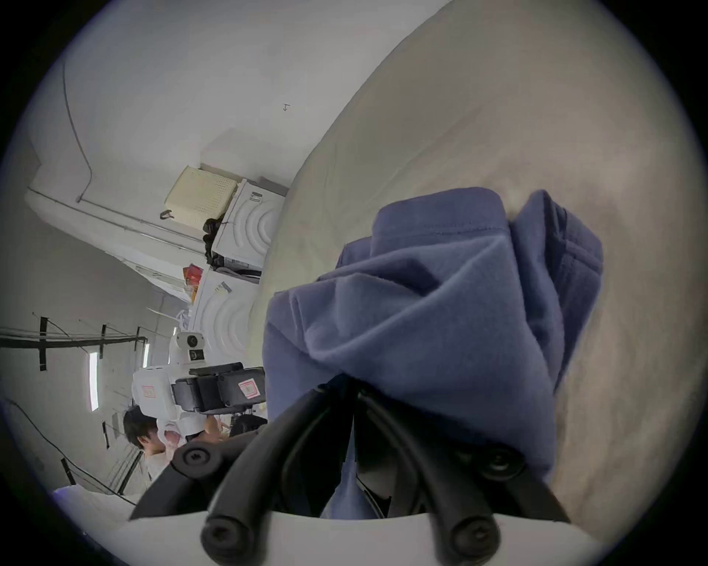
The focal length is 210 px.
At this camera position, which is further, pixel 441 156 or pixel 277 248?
pixel 277 248

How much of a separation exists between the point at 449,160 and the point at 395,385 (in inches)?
5.08

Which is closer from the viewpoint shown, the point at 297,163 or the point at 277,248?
the point at 277,248

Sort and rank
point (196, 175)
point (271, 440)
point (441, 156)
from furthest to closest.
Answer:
1. point (196, 175)
2. point (441, 156)
3. point (271, 440)

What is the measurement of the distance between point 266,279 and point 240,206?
74.5 cm

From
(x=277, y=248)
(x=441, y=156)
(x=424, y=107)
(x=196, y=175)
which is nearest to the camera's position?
(x=441, y=156)

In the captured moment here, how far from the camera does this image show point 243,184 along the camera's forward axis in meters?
1.20

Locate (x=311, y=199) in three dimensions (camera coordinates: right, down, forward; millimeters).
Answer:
(-98, -192, 450)

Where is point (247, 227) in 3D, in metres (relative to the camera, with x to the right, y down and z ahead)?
(-0.657, -0.347, 1.165)

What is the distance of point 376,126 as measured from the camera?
0.778 feet

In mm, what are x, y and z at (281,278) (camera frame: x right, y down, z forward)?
(-167, -12, 466)

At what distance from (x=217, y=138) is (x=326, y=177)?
1.24 meters

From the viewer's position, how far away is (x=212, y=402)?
0.505 feet

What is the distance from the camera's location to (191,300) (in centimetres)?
114.4

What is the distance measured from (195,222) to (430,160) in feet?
5.31

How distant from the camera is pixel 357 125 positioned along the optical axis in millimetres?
338

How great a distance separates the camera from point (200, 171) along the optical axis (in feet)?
3.65

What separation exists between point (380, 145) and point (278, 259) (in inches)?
19.24

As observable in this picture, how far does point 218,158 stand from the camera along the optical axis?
44.03 inches

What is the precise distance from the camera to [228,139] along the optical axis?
3.188 ft

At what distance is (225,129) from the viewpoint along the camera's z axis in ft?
2.94

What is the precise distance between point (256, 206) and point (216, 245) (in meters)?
0.37

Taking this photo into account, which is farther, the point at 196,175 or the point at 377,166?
the point at 196,175
